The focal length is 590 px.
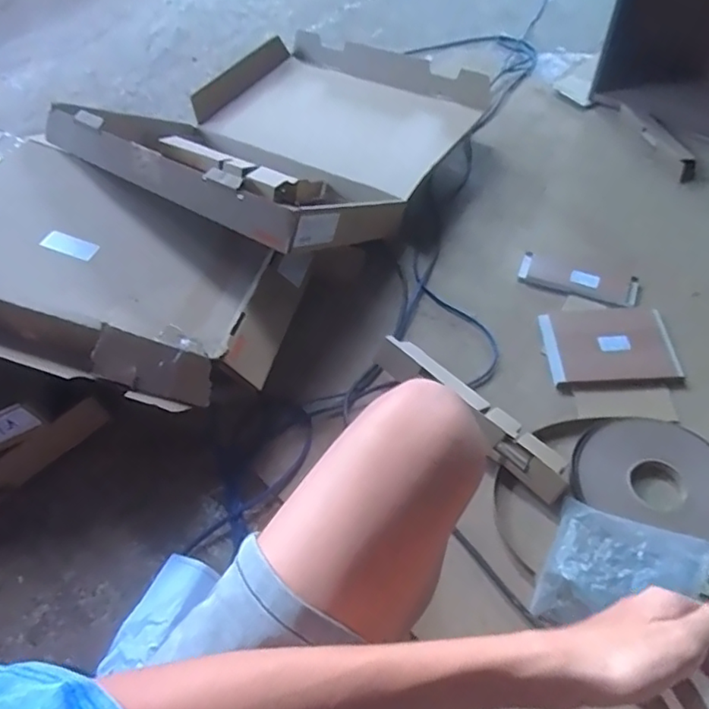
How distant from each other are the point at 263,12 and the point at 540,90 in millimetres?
960

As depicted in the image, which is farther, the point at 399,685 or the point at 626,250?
the point at 626,250

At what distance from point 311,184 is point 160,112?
1.948 ft

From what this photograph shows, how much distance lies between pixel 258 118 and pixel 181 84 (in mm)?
385

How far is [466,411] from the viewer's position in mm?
402

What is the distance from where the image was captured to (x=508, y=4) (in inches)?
72.64

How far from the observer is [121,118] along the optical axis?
52.17 inches

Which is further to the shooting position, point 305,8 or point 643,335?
point 305,8

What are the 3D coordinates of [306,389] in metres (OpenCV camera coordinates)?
(-0.080, 0.057, 0.978)

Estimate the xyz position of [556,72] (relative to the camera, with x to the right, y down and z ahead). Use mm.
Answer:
(539, -755, 1580)

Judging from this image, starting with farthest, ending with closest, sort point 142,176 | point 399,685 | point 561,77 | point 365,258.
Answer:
point 561,77, point 365,258, point 142,176, point 399,685

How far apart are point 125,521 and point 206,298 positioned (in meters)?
0.375

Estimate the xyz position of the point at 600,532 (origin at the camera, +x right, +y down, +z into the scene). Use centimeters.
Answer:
(33.6, 24.3, 80.5)

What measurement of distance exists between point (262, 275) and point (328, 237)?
0.446 feet

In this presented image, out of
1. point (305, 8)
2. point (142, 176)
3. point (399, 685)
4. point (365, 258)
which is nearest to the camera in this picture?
point (399, 685)

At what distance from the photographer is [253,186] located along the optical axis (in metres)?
1.200

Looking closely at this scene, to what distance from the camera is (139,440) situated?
3.195ft

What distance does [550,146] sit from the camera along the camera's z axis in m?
1.394

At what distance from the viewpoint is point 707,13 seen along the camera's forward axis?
1.329 metres

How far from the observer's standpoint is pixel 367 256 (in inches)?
45.03

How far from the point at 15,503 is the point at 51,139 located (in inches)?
25.76

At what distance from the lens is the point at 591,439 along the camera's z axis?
0.919 meters
